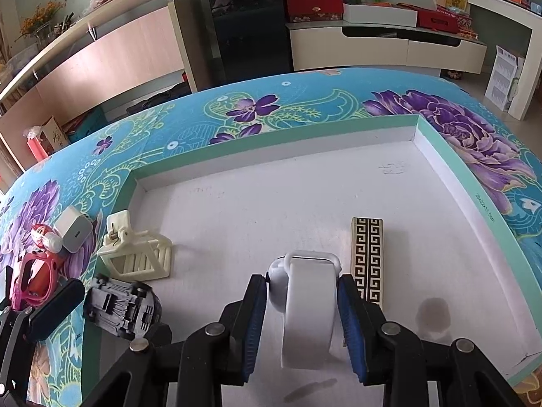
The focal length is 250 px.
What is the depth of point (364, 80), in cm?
31.4
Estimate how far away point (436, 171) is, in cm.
20.3
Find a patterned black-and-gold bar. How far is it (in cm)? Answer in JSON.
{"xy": [367, 259], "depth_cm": 14.3}
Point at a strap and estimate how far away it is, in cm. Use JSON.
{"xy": [307, 305], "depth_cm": 9.1}
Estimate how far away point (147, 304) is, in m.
0.119
